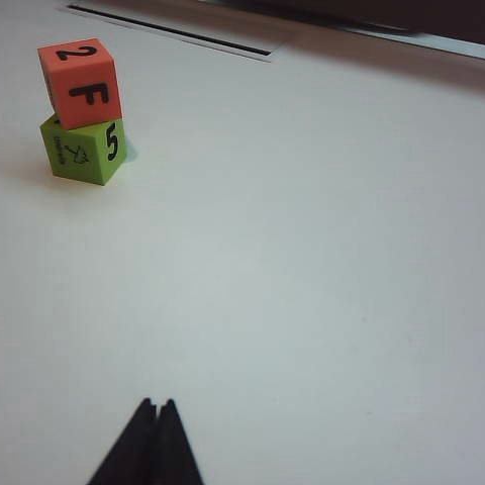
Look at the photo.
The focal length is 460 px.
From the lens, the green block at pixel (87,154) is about 392 mm away.
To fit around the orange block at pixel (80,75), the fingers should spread 55 mm.
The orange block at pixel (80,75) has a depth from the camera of 360 mm.
